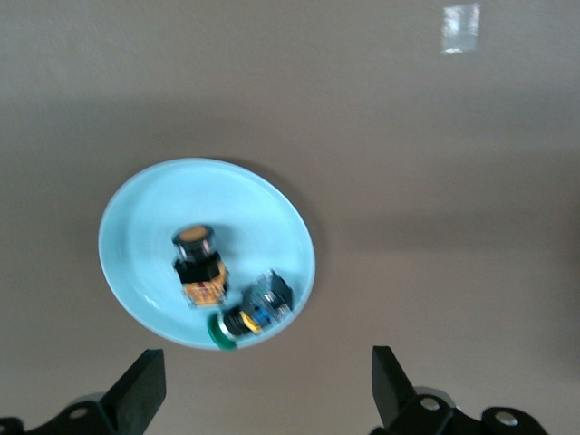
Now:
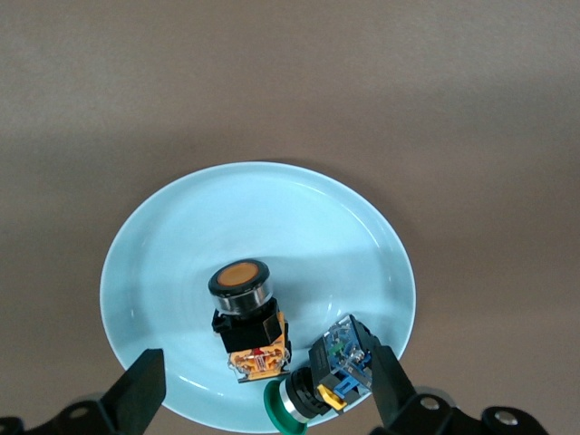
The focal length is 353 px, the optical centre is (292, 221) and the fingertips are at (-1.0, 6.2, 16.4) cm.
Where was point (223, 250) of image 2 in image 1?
[185, 215]
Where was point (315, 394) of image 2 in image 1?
[240, 320]
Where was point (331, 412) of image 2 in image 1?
[250, 334]
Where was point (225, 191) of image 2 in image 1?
[189, 175]
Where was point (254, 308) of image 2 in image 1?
[202, 258]
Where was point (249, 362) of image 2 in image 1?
[196, 293]
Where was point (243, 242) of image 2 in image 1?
[199, 211]
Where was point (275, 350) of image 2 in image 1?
[215, 287]
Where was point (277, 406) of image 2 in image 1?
[216, 329]
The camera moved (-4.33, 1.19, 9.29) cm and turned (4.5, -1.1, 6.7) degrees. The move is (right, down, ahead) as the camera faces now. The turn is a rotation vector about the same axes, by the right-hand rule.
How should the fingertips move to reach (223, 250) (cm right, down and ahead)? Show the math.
In image 1: (185, 215)
Lens distortion: small
Corrected for the turn = (185, 215) rotated by (-4.5, 1.1, -6.7) degrees = (194, 255)
Shift in x = 194 − 223 = -29 px
Pixels from centre = 194 − 292 = -98 px
Depth = (focal length × move right − pixels from centre × move ahead) ÷ shift = (353 × (-4.33) − (-98) × 9.29) ÷ (-29) = (-1528.49 − (-910.42)) ÷ (-29) = -618.07 ÷ (-29) = 21.3 cm
Right of the camera = (x − centre x) × depth ÷ focal length = (223 − 292) × 21.3 ÷ 353 = -4.2 cm
Down from the camera = (y − centre y) × depth ÷ focal length = (250 − 221) × 21.3 ÷ 353 = 1.7 cm
Offset = (right, down, depth) − fingertips = (-4.2, 1.7, 21.3) − (-1.0, 6.2, 16.4) = (-3.2, -4.5, 4.9) cm
Is that point where the fingertips would close? no
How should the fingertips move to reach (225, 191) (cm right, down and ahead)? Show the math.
In image 1: (189, 175)
Lens distortion: small
Corrected for the turn = (189, 175) rotated by (-4.5, 1.1, -6.7) degrees = (194, 215)
Shift in x = 194 − 225 = -31 px
Pixels from centre = 194 − 292 = -98 px
Depth = (focal length × move right − pixels from centre × move ahead) ÷ shift = (353 × (-4.33) − (-98) × 9.29) ÷ (-31) = (-1528.49 − (-910.42)) ÷ (-31) = -618.07 ÷ (-31) = 19.9 cm
Right of the camera = (x − centre x) × depth ÷ focal length = (225 − 292) × 19.9 ÷ 353 = -3.8 cm
Down from the camera = (y − centre y) × depth ÷ focal length = (191 − 221) × 19.9 ÷ 353 = -1.7 cm
Offset = (right, down, depth) − fingertips = (-3.8, -1.7, 19.9) − (-1.0, 6.2, 16.4) = (-2.8, -7.9, 3.5) cm
Is that point where the fingertips would close? no
